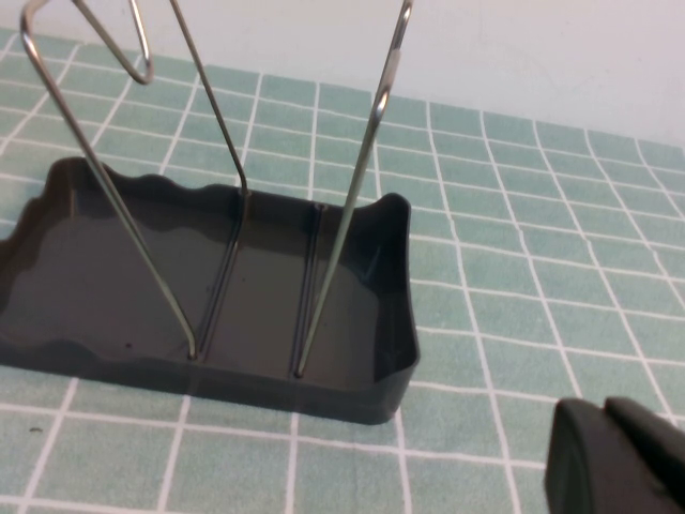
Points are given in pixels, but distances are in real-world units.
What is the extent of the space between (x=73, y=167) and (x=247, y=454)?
8.20 inches

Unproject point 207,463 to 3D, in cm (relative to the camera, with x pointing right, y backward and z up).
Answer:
(-5.8, -28.3, -8.3)

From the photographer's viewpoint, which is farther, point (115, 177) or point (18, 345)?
point (115, 177)

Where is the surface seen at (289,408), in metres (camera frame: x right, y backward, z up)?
(-0.024, -0.308, -0.065)

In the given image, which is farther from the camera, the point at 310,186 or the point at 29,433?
the point at 310,186

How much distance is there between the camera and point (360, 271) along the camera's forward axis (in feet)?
1.326

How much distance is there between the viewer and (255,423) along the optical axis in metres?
0.303

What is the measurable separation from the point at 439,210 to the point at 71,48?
334 millimetres

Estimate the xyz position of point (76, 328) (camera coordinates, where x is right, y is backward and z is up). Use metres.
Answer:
(-0.132, -0.326, -0.028)

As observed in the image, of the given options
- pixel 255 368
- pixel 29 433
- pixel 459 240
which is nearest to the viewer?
pixel 29 433

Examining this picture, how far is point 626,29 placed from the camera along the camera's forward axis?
0.585 metres

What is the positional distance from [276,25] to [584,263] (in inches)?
12.75

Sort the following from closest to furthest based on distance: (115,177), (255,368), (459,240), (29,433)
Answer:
(29,433) → (255,368) → (115,177) → (459,240)

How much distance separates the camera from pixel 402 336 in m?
0.325

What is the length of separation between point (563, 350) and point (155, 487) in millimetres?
247

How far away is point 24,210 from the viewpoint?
1.169ft

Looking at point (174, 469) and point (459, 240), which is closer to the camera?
point (174, 469)

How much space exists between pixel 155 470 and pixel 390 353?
0.431 ft

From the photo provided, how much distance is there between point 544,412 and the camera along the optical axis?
0.349 m

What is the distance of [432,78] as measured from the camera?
0.607 meters

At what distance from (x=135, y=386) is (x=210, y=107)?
28.6 cm

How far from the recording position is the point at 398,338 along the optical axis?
1.101ft

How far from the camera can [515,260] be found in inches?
17.93
